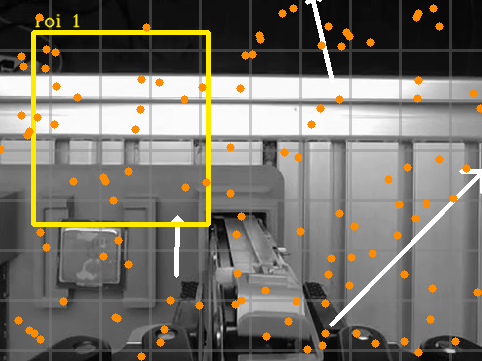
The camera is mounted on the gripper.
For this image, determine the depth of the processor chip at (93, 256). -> Roughly 24.5 centimetres.
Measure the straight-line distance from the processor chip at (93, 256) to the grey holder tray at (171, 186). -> It's about 5.5 centimetres.
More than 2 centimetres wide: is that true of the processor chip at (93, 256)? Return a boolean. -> True
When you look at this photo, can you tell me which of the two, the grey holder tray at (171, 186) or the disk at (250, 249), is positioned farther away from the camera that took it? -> I'd go with the grey holder tray.
